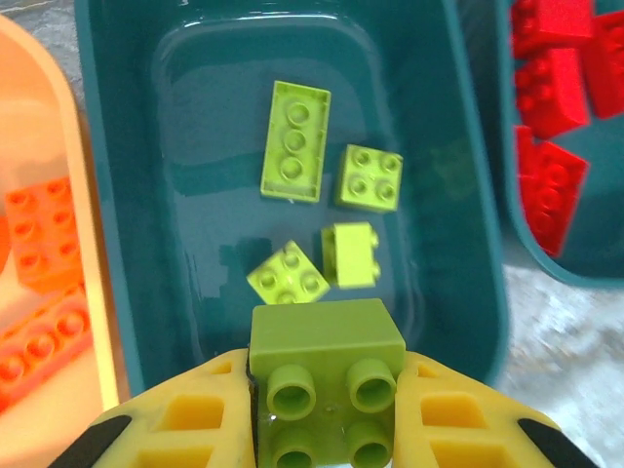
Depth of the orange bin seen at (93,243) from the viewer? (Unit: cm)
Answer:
14.5 cm
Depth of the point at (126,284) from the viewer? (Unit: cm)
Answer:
14.7 cm
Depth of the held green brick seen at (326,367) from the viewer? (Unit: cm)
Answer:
7.6 cm
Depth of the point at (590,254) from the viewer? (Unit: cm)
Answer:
25.8 cm
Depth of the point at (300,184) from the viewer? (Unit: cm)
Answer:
21.4 cm
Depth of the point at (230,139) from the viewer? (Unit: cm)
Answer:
22.0 cm
